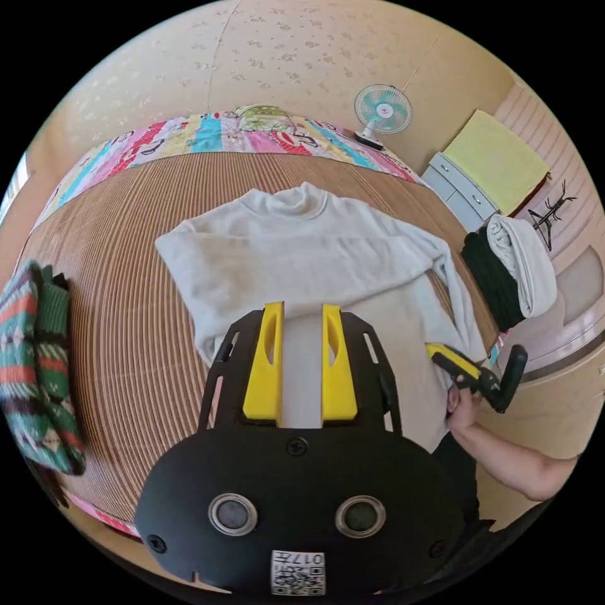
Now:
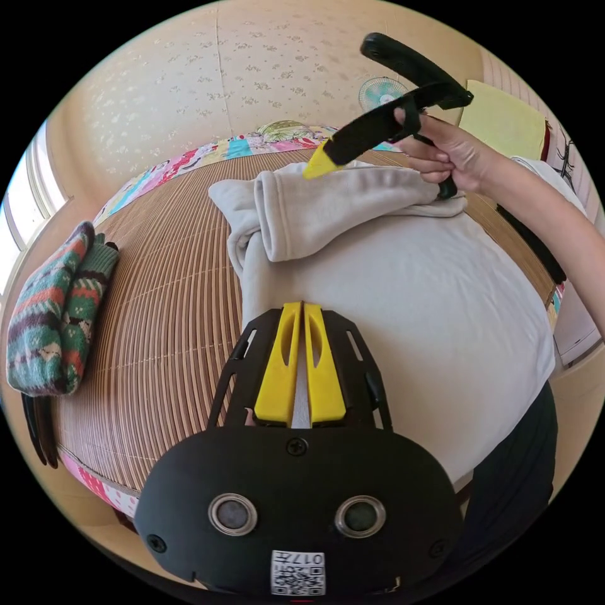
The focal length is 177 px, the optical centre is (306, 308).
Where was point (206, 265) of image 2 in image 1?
[175, 359]
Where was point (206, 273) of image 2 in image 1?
[177, 370]
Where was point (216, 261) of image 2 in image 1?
[184, 357]
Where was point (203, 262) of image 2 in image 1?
[170, 355]
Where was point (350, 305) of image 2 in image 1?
[306, 411]
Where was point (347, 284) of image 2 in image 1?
[305, 393]
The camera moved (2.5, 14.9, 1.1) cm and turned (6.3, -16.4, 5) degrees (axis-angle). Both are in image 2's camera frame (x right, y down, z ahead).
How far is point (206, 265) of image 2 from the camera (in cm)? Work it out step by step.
Match in image 1: (175, 359)
Lens distortion: too large to triangulate
Depth by eye ≈ 19.6 cm
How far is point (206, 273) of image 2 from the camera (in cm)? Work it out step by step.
Match in image 1: (177, 370)
Lens distortion: too large to triangulate
Depth by eye ≈ 18.9 cm
